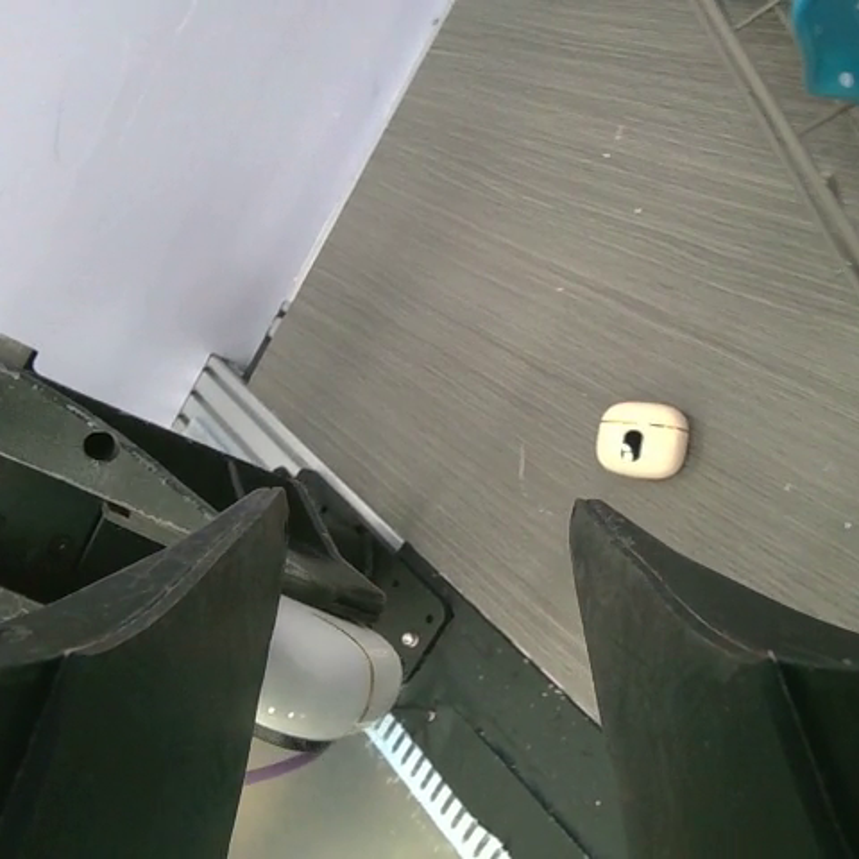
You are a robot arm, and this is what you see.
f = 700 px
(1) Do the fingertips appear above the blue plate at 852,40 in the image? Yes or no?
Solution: no
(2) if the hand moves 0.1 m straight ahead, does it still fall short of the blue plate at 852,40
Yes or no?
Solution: yes
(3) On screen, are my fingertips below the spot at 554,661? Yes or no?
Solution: no
